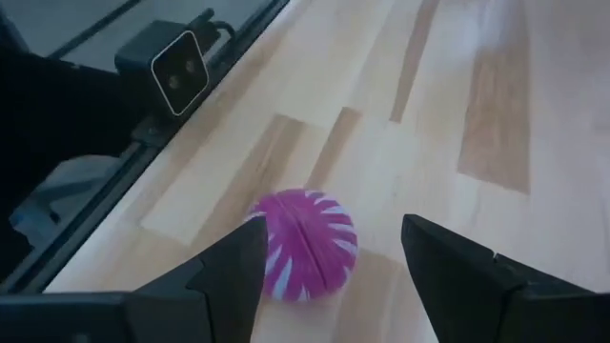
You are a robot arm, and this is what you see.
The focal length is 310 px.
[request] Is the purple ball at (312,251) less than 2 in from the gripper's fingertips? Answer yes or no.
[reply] Yes.
